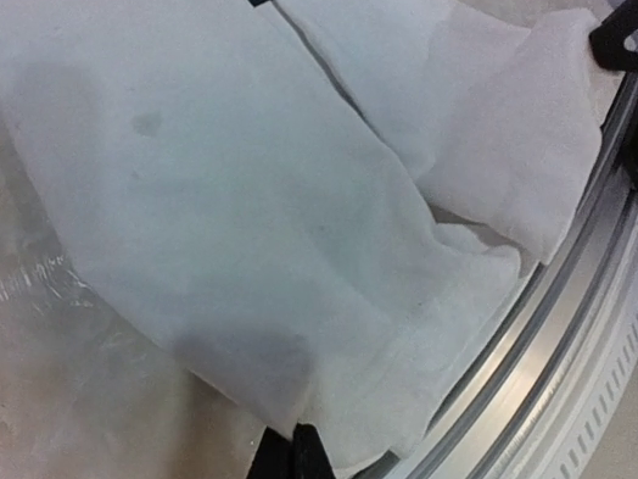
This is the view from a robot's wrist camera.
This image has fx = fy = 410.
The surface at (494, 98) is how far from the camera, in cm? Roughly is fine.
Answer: It's about 17 cm away.
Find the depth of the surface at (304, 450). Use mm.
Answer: 79 mm, roughly.
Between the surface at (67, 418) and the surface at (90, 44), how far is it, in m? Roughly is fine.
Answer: Around 0.14 m.
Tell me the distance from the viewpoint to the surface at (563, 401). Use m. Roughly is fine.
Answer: 0.20 m.
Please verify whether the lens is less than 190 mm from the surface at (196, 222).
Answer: yes
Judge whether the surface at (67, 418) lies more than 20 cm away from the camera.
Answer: no
